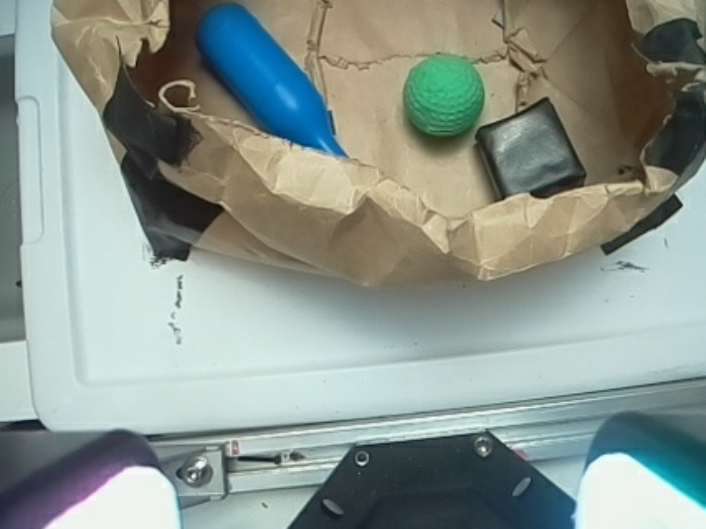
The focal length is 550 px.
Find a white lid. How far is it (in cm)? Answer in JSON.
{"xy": [404, 346], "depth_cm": 28.8}
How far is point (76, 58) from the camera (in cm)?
20.2
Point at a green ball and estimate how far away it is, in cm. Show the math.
Location: (445, 93)
Edges: (443, 55), (443, 138)
Size in the image = 138 − 55 = 83 px
Real size ≈ 4.0 cm
Distance = focal length × real size ÷ size in the image = 550 × 4.0 ÷ 83 = 26.5 cm
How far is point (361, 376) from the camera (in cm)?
28.7
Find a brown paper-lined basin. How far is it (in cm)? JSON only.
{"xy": [354, 222], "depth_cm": 18.8}
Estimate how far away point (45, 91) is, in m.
0.306
